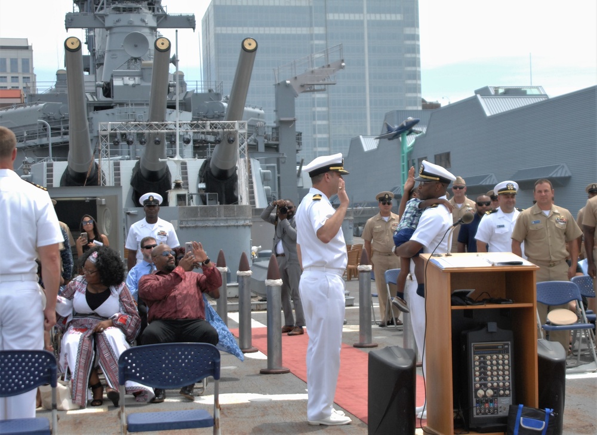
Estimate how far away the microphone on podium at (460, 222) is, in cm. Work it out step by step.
Edge pixels: (473, 214), (446, 254)
True size ≈ 30.3 cm
Apparent size = sqrt((473 - 446)^2 + (254 - 214)^2) = 48 px
Focal length ≈ 750 px
Depth = focal length * true size / apparent size = 750 * 30.3 / 48 = 473.4 cm
